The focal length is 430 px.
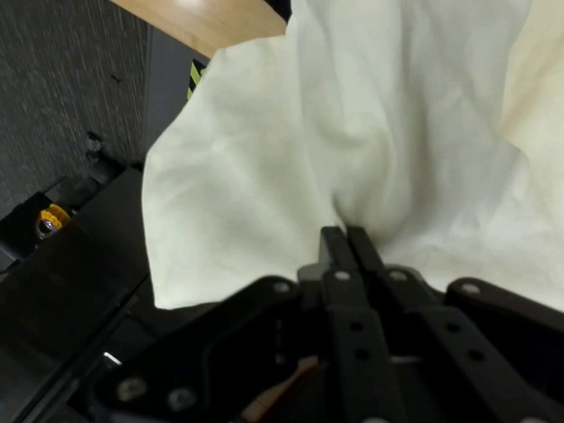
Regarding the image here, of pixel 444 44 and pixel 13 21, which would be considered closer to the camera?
pixel 444 44

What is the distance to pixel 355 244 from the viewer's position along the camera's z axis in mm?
152

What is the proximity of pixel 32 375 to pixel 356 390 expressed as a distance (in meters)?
2.061

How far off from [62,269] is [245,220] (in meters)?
2.153

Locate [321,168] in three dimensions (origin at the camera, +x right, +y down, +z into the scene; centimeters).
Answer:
(1.6, -1.8, 18.1)

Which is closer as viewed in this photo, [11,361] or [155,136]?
[11,361]

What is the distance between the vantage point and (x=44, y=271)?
2020 millimetres

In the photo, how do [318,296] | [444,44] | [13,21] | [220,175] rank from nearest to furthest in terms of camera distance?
1. [318,296]
2. [444,44]
3. [220,175]
4. [13,21]

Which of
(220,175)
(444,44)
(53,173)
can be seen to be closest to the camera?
(444,44)

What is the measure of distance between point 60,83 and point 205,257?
2.620 meters

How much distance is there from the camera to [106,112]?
2.345m

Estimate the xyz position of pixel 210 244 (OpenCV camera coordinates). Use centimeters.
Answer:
(-3.2, 1.5, 19.0)

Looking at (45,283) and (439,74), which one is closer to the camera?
(439,74)

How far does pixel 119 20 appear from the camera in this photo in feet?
5.986

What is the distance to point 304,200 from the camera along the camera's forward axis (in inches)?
7.25

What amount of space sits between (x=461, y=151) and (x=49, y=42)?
2.533m

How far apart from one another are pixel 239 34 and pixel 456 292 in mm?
420

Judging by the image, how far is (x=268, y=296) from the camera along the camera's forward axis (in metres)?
0.113

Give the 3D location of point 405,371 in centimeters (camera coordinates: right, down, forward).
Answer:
(2.6, 3.4, 9.2)

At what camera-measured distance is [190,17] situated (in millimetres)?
484

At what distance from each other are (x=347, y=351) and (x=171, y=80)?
1.980m

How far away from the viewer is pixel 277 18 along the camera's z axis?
0.436 m

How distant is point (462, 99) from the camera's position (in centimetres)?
17.0
